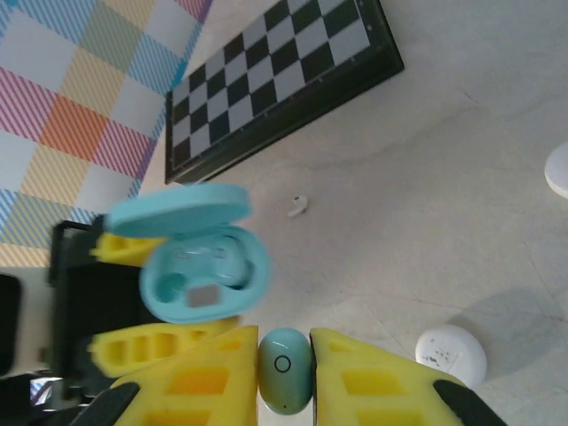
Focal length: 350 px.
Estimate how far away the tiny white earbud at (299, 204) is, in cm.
41.4
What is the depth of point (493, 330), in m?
0.264
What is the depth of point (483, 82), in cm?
31.6
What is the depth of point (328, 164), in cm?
39.9
